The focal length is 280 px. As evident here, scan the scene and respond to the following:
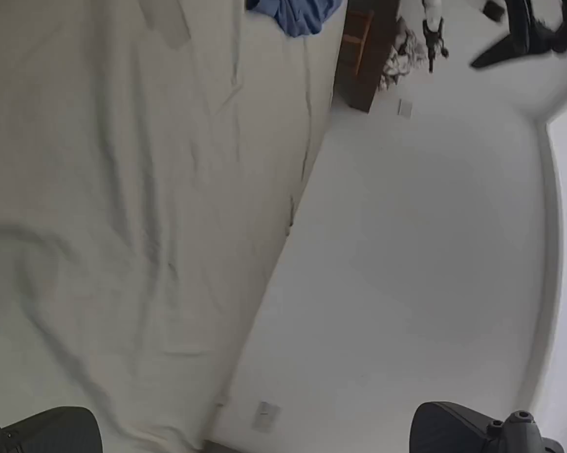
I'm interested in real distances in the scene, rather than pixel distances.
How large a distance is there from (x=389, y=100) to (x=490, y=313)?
5.132 feet

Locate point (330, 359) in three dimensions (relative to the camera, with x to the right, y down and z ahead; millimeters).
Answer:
(257, 682, 1320)

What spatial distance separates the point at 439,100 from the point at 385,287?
60.36 inches

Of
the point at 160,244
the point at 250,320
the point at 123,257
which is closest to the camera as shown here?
the point at 123,257

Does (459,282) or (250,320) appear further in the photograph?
(459,282)

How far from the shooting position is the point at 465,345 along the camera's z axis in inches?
50.78

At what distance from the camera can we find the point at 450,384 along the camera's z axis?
1224mm

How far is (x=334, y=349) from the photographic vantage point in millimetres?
1335

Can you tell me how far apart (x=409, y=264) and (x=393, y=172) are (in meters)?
0.579

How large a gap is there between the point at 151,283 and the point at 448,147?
6.643 ft

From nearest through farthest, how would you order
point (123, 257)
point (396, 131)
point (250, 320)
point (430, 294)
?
point (123, 257)
point (250, 320)
point (430, 294)
point (396, 131)

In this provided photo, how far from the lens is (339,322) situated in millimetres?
1378

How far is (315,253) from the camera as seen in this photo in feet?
4.925

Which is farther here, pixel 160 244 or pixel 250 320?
pixel 250 320

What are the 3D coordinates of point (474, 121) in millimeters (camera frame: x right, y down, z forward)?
(1486, -876, 1772)

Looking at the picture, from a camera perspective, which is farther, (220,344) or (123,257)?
(220,344)

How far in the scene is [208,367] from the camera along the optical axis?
1.999 ft

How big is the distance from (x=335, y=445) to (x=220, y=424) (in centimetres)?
65.4

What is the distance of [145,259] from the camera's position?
0.246 meters

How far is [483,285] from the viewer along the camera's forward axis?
1392mm

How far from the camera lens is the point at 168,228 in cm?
27.2

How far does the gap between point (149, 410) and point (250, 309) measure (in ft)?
1.784

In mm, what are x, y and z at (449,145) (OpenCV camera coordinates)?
(1159, -602, 1699)
